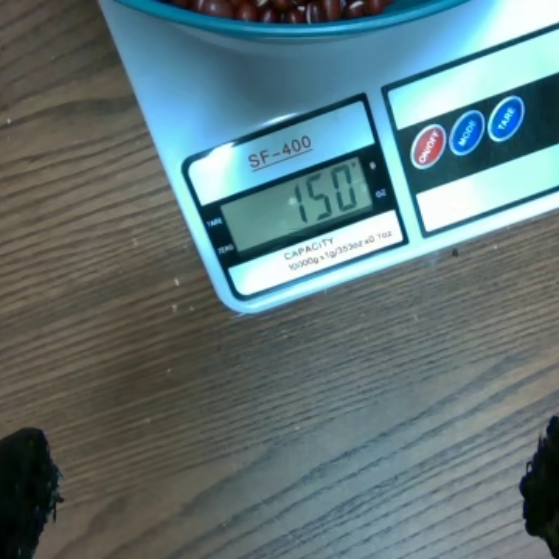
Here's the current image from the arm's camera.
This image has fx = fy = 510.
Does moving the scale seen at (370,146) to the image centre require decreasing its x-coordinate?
yes

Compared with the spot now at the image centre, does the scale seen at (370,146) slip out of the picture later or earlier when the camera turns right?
later

